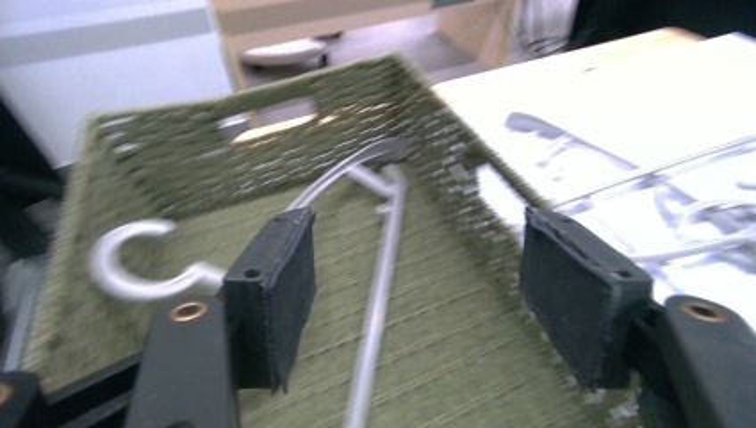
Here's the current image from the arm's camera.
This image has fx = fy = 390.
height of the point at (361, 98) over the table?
3 inches.

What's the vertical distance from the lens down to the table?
11 inches.

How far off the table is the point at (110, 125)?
4 inches.

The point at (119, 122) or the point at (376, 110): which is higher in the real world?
The point at (119, 122).

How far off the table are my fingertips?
7 inches.

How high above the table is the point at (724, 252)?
0 inches.

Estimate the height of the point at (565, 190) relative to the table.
0 inches.

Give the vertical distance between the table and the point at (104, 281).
3 inches.

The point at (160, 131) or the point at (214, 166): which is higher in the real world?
The point at (160, 131).

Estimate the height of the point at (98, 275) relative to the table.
3 inches.

